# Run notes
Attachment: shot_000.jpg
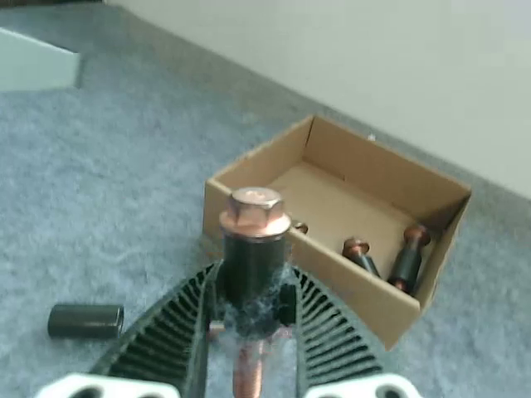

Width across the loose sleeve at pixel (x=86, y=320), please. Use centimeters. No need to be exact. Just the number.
2

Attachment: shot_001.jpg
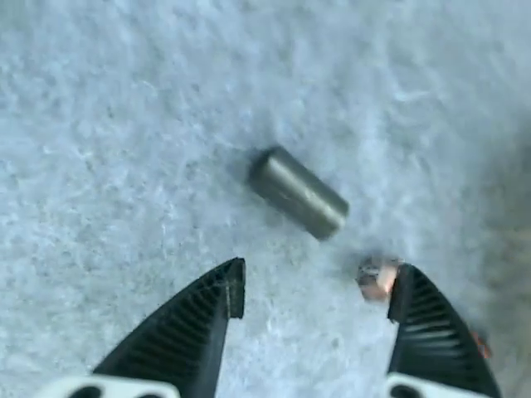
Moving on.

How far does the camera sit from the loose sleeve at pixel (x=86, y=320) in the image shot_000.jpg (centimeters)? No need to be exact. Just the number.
20

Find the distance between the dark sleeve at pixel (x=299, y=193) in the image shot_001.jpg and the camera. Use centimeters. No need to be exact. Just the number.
13

